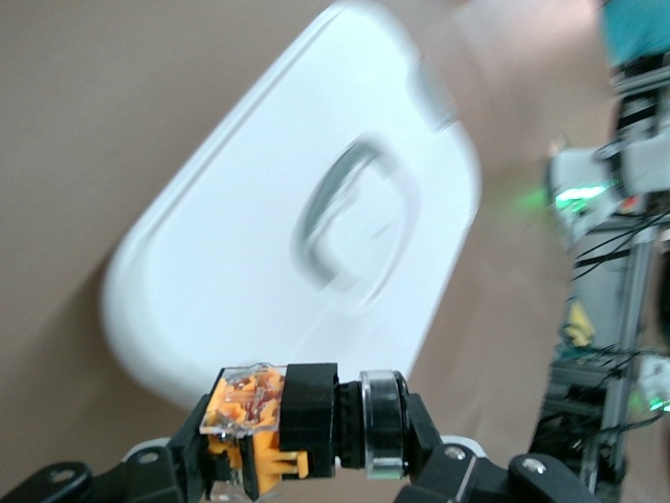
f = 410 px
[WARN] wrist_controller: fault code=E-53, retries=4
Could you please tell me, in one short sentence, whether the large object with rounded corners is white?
Yes, the large object with rounded corners is white.

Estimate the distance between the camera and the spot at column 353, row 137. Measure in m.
0.314 metres

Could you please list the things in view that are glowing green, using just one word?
Lights

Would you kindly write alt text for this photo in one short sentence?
A black gripper holds an orange and black part with a clear cover in front of a large white plastic object.

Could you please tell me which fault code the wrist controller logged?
Fault code E-53

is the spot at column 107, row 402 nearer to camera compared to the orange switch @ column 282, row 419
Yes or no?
no

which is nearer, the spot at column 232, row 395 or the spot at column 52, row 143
the spot at column 232, row 395

